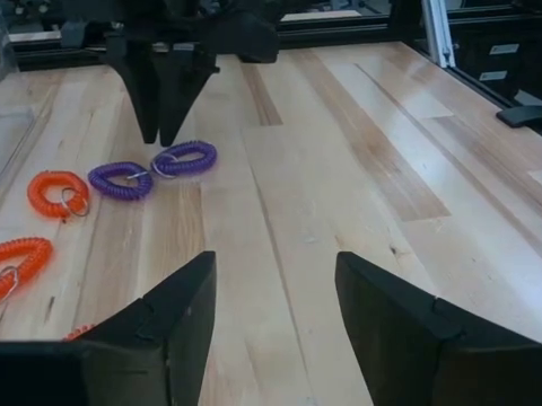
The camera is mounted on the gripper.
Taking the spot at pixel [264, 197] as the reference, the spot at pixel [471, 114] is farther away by 110 mm.
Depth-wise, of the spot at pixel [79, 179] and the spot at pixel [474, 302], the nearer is the spot at pixel [474, 302].
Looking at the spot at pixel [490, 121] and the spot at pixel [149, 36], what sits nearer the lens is the spot at pixel [149, 36].
